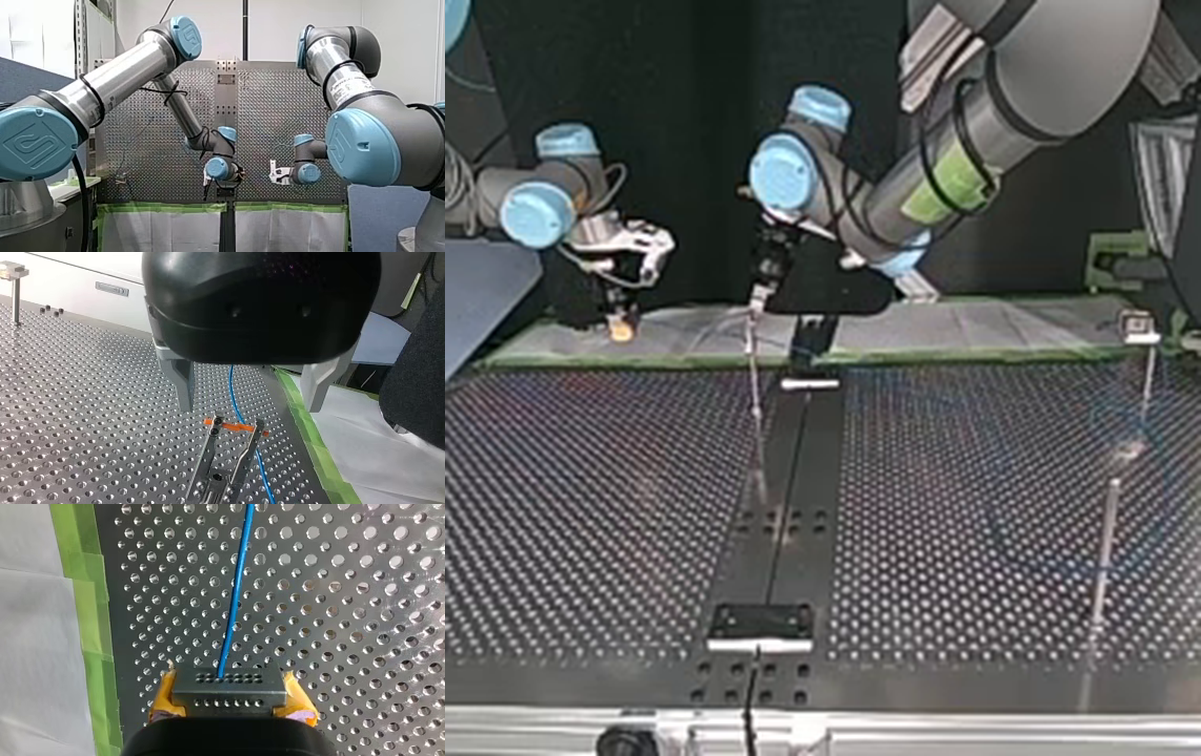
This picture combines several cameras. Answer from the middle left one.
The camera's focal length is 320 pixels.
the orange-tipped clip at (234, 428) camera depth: 18.5 centimetres.
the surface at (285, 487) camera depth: 41.0 centimetres.
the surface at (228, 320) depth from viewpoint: 8.2 centimetres.
